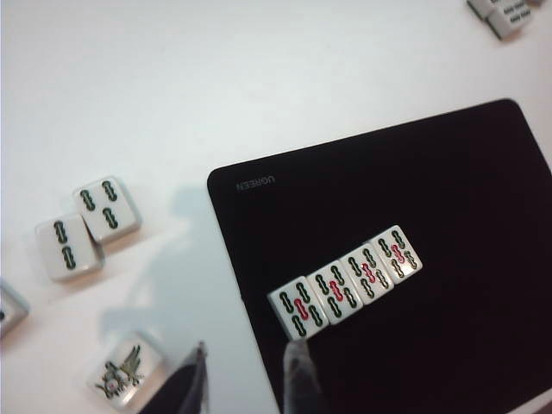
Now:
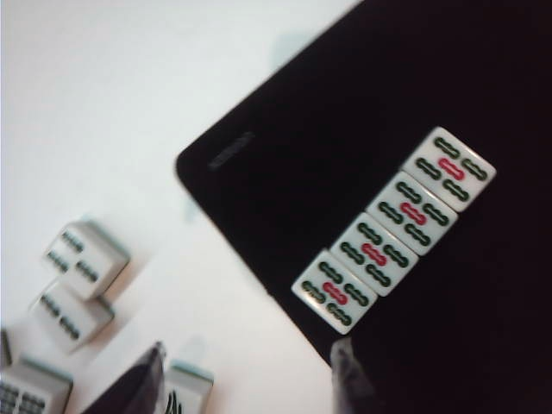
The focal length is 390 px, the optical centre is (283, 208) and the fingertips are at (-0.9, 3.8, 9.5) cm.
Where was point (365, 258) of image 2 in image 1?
[329, 291]
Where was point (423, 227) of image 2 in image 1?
[372, 284]
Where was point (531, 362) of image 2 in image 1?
out of view
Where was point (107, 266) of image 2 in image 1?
[129, 221]
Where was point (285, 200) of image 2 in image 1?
[282, 233]
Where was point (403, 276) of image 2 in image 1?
[350, 314]
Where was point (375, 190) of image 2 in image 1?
[349, 248]
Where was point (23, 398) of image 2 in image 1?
out of view
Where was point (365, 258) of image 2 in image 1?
[329, 292]
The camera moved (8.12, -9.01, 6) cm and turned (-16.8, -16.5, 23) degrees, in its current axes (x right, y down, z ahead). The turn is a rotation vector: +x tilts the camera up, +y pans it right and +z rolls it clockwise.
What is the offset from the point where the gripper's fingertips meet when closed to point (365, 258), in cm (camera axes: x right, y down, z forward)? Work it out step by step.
In image 1: (329, 291)
Lens distortion: small
Corrected for the turn = (329, 291) rotated by (16.8, 16.5, -23) degrees = (455, 130)
Parallax in y = 130 - 258 = -128 px
Pixels from centre = 130 - 208 = -78 px
Depth = (focal length * move down - pixels from centre * move ahead) / parallax = (390 * (-9.01) - (-78) * 6) / (-128) = (-3513.9 - (-468)) / (-128) = -3045.9 / (-128) = 23.8 cm
Right of the camera = (x - centre x) * depth / focal length = (365 - 283) * 23.8 / 390 = 5.0 cm
Down from the camera = (y - centre y) * depth / focal length = (258 - 208) * 23.8 / 390 = 3.1 cm
Offset = (right, down, depth) - fingertips = (5.0, 3.1, 23.8) - (-0.9, 3.8, 9.5) = (5.9, -0.7, 14.3) cm
Between the fingers? no
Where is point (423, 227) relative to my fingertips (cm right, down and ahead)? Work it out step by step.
In image 1: (372, 284)
Lens distortion: small
Corrected for the turn = (372, 284) rotated by (16.8, 16.5, -23) degrees = (502, 103)
Parallax in y = 103 - 227 = -124 px
Pixels from centre = 103 - 208 = -105 px
Depth = (focal length * move down - pixels from centre * move ahead) / parallax = (390 * (-9.01) - (-105) * 6) / (-124) = (-3513.9 - (-630)) / (-124) = -2883.9 / (-124) = 23.3 cm
Right of the camera = (x - centre x) * depth / focal length = (423 - 283) * 23.3 / 390 = 8.4 cm
Down from the camera = (y - centre y) * depth / focal length = (227 - 208) * 23.3 / 390 = 1.1 cm
Offset = (right, down, depth) - fingertips = (8.4, 1.1, 23.3) - (-0.9, 3.8, 9.5) = (9.3, -2.7, 13.8) cm
Between the fingers? no
